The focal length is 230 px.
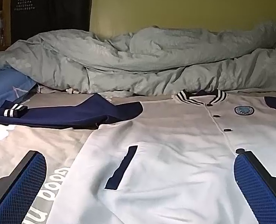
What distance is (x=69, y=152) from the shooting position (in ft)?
1.411

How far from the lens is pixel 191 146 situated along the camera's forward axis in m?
0.447

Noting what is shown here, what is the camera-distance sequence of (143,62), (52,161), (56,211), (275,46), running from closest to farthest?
(56,211) < (52,161) < (143,62) < (275,46)

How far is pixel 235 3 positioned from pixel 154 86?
766 mm

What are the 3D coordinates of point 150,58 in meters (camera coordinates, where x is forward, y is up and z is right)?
(0.874, 0.208, 0.046)

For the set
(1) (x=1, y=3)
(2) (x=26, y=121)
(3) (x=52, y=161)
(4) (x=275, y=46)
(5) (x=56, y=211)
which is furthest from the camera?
(1) (x=1, y=3)

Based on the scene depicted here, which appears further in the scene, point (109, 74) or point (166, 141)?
point (109, 74)

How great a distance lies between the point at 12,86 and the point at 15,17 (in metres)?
0.643

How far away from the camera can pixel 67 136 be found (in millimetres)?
502

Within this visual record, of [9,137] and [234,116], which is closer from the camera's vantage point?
[9,137]

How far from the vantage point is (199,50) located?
87.7cm

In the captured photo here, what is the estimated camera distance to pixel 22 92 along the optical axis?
0.851m

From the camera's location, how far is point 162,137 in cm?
51.2

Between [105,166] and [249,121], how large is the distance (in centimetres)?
38.7

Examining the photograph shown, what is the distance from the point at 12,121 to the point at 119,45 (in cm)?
56.9

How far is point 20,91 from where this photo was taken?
83.9 cm

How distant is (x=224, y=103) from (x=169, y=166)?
0.430 m

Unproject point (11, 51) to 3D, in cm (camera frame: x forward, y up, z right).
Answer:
(91.4, 26.3, -58.0)

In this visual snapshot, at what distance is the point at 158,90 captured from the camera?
883 millimetres

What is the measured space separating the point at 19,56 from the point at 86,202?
875 mm

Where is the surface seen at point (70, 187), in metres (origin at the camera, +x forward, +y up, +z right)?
(0.282, -0.101, -0.087)

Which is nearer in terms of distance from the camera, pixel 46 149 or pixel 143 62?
pixel 46 149

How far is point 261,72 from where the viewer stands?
84.2 centimetres
